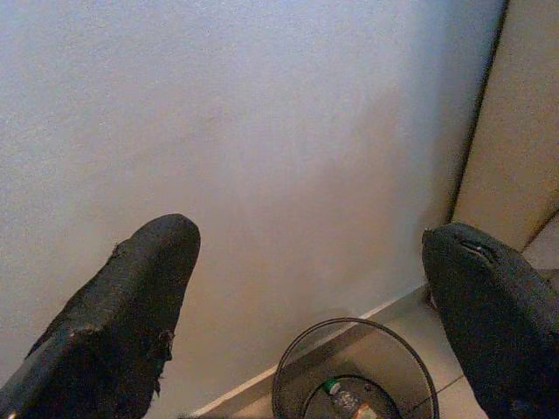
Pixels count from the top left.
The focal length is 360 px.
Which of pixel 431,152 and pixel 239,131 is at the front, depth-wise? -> pixel 239,131
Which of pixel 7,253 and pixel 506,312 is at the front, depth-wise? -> pixel 506,312
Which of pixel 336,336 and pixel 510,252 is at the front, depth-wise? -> pixel 510,252
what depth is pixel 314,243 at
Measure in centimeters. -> 55.3
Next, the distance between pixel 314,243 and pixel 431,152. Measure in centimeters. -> 22.9
